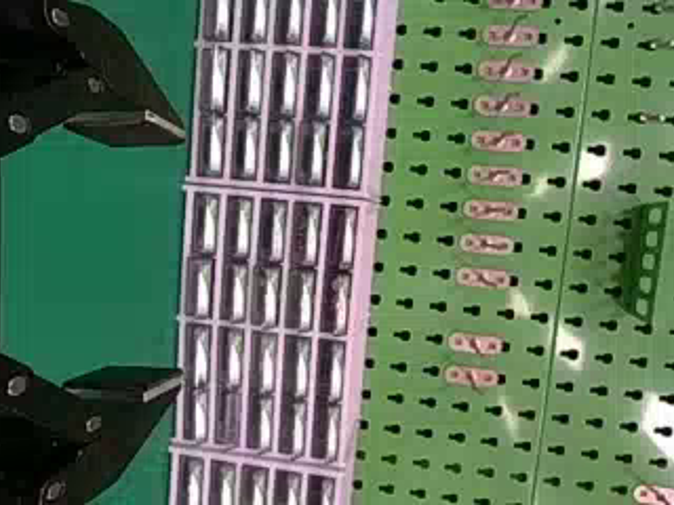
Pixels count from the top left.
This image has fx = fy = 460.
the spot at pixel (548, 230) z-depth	63 cm
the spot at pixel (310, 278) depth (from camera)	54 cm
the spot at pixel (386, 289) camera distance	68 cm
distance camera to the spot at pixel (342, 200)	53 cm
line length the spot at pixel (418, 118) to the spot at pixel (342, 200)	22 cm
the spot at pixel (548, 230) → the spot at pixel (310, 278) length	35 cm
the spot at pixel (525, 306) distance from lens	64 cm
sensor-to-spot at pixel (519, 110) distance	63 cm
